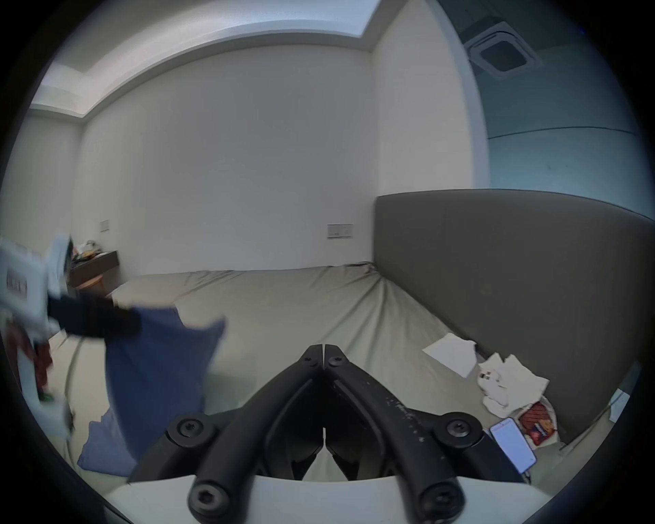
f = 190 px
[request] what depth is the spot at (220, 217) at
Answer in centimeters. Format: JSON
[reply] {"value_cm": 118.7}
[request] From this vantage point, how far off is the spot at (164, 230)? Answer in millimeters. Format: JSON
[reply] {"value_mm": 1124}
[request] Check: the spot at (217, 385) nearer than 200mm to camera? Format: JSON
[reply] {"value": false}
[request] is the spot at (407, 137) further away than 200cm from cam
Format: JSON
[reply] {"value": false}
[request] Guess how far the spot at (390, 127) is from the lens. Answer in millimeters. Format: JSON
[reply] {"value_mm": 1013}
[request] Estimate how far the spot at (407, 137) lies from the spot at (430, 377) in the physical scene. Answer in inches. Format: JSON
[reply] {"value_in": 43.7}
